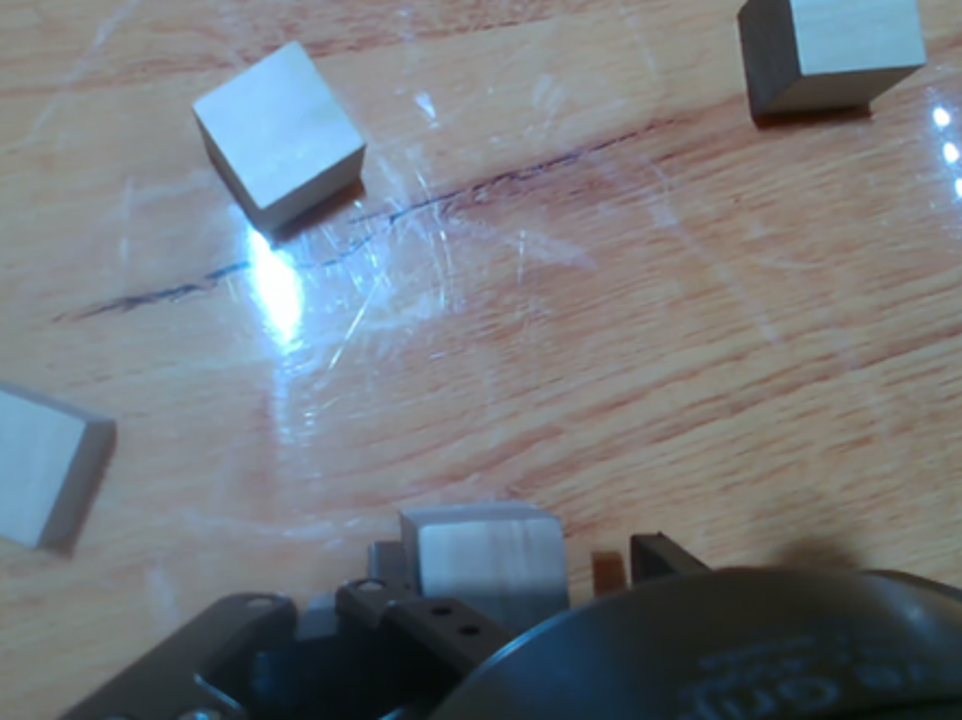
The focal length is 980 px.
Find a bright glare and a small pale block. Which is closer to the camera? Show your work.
Bright glare: at (279, 294), depth ≈ 25.6 cm
Small pale block: at (284, 142), depth ≈ 22.9 cm
Compare the depths: 22.9 < 25.6
Closer: small pale block
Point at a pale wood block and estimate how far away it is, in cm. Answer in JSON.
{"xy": [486, 553], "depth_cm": 19.4}
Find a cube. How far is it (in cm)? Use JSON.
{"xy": [830, 16], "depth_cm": 23.3}
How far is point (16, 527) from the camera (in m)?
0.220
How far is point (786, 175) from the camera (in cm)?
26.0
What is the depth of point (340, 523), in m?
0.250
